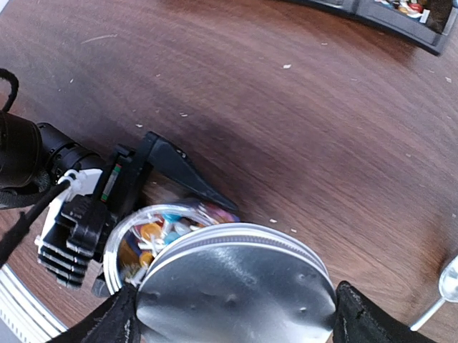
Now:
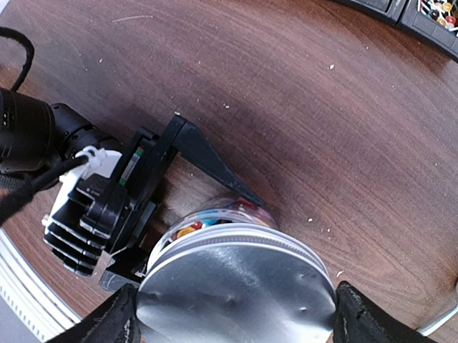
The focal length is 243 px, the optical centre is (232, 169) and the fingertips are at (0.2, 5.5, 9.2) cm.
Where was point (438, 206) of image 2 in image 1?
[414, 198]
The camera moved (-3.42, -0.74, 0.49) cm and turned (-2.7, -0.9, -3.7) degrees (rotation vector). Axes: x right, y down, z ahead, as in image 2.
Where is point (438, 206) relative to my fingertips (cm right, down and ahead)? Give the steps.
In image 1: (414, 198)
Lens distortion: too large to triangulate
Estimated depth ≈ 20.4 cm
Right of the camera ≈ 23.3 cm
Down from the camera ≈ 4.1 cm
From the fingertips = (right, down, depth) - fingertips = (23.3, 4.1, 20.4) - (0.2, 5.5, 9.2) = (23.1, -1.4, 11.2) cm
Would the fingertips close on that exact spot? no
